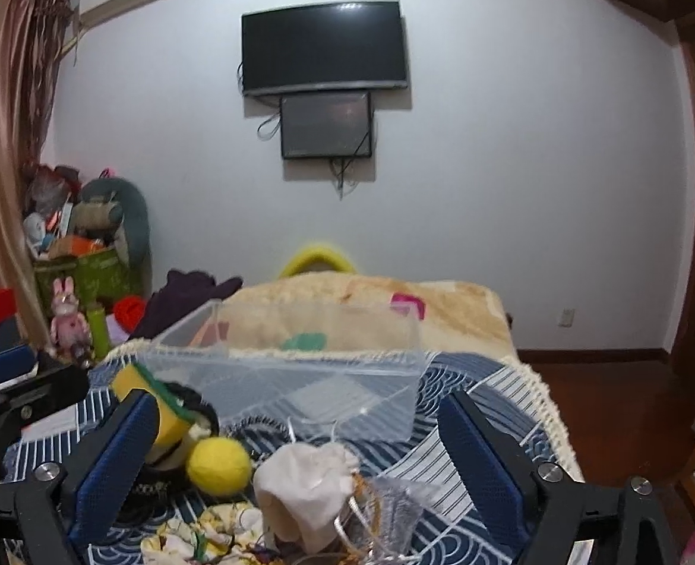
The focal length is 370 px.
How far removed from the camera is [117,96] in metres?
1.53

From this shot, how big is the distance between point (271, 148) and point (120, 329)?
1.01 meters

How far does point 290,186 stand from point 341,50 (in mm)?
670

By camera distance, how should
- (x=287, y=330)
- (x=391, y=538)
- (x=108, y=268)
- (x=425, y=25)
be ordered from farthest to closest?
(x=108, y=268), (x=425, y=25), (x=287, y=330), (x=391, y=538)

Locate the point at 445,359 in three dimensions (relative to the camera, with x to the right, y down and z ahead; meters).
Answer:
(0.111, 0.084, 0.398)

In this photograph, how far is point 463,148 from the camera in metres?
1.50

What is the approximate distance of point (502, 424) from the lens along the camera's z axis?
276mm

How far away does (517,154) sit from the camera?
4.842 ft

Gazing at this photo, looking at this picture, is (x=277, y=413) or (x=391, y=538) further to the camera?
(x=277, y=413)

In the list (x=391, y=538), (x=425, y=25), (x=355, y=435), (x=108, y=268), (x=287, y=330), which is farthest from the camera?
(x=108, y=268)

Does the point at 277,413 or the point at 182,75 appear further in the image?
the point at 182,75

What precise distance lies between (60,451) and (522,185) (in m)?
1.77

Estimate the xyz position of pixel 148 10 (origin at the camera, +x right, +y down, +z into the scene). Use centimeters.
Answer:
(-100.9, -151.7, 137.5)

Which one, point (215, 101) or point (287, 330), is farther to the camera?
point (215, 101)

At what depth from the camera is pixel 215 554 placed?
6.56 inches

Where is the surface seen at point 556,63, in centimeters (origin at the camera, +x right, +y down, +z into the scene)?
(103.9, -103.7, 132.0)

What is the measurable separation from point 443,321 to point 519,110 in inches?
47.11

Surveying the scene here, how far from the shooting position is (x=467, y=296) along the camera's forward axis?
908 millimetres

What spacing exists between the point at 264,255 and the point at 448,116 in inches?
42.30

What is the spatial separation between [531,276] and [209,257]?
1.59 metres

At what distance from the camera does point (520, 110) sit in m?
1.42

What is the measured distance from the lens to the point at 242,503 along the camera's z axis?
0.20m

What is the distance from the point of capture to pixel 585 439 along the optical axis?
46.22 inches
